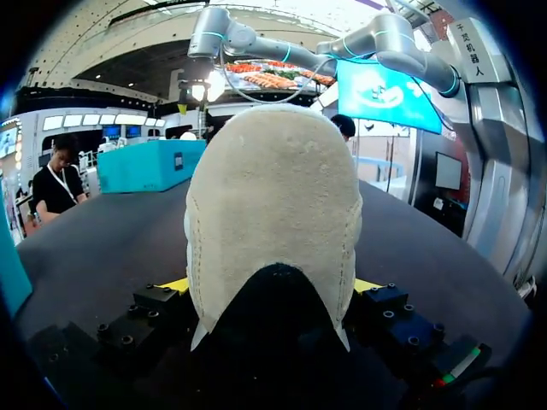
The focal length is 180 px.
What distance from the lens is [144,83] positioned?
4.262m

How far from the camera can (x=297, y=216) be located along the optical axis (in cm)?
5.6

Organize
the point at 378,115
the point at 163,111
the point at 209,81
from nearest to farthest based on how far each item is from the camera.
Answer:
the point at 209,81
the point at 378,115
the point at 163,111

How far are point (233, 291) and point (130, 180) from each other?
21.15 inches

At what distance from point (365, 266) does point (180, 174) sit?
54.4 centimetres

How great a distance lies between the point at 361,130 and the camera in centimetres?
384.7

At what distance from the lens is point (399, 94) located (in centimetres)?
105.1

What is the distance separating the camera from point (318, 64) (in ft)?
1.771

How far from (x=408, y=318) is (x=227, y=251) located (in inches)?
3.08

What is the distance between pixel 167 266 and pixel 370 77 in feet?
6.205

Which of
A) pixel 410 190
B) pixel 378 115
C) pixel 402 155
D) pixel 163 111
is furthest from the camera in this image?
pixel 163 111

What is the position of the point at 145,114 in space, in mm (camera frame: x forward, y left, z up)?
(5459, 5309, 3972)

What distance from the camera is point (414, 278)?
136 millimetres

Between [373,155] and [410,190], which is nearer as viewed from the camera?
[410,190]

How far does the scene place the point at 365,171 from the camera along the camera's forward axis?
2.867 m

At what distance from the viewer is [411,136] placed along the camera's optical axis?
137.1 centimetres

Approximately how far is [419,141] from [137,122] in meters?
8.312

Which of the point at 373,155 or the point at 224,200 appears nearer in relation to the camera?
the point at 224,200

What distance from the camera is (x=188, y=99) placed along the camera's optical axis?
0.427 metres

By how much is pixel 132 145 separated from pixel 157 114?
26.914 ft

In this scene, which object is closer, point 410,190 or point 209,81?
point 209,81

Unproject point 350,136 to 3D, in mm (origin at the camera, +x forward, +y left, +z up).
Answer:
(1257, -626, 580)

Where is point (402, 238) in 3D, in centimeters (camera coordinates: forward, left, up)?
(21.5, -19.4, -4.4)
